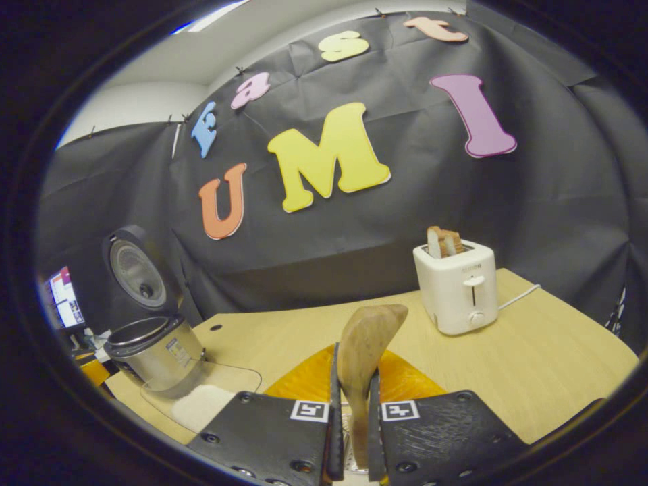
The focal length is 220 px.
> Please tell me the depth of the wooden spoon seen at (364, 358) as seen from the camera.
9.0cm.
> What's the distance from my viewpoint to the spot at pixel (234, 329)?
66.8cm.
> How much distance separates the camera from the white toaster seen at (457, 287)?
31.2cm.
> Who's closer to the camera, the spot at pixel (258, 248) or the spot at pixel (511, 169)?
The spot at pixel (511, 169).
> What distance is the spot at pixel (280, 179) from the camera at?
74.9cm.
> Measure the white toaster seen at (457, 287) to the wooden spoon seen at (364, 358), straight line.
30.1cm.
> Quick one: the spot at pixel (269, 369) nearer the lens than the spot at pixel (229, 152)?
Yep.
